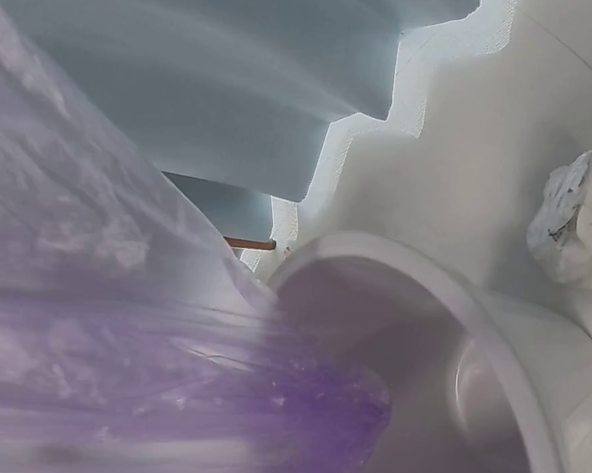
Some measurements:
Can you tell how far the point at x=491, y=44 is from the camera? [m] Round it.
0.38 m
Is the gap between the camera and the point at x=472, y=17 smaller than 0.2 m? Answer yes or no.
No
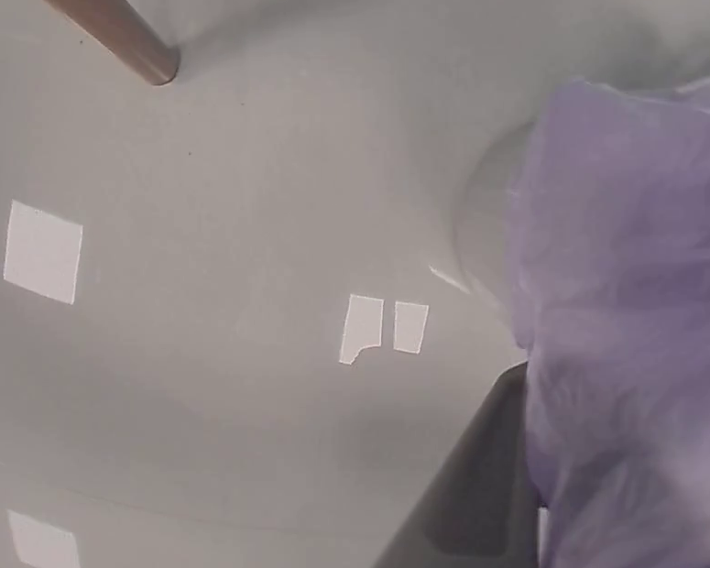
Can you tell how far the point at x=289, y=434 is from the camera? [m] Round it.
0.42 m
Is the gap between the camera and the point at x=336, y=250 smaller than 0.8 m? Answer yes or no.
Yes
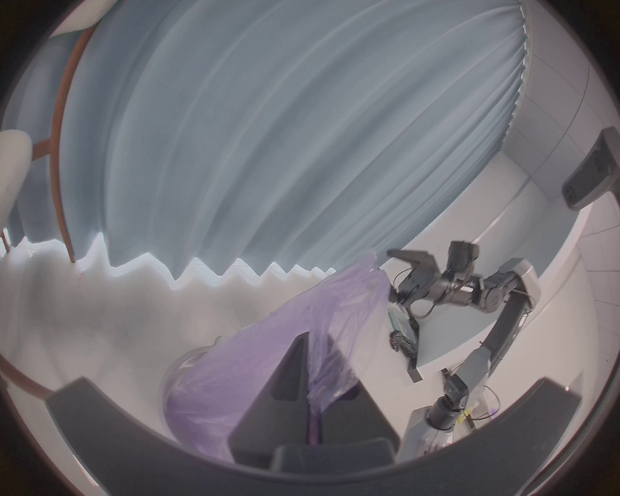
Can you tell how far the point at x=341, y=144 is from the camera? [m] Round it.
0.49 m
Is the gap between the camera and the point at x=237, y=313 smaller than 1.1 m? Answer yes or no.
Yes
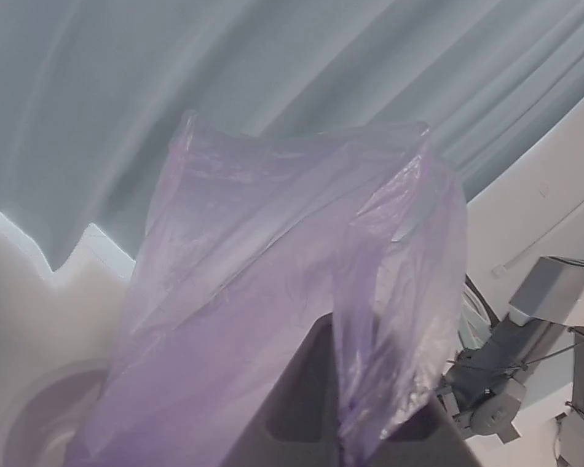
Can you tell how far the point at x=431, y=78 is from the camera? [m] Round it.
0.61 m
Is the gap between the camera and the point at x=522, y=196 smaller than 1 m? Answer yes or no.
No
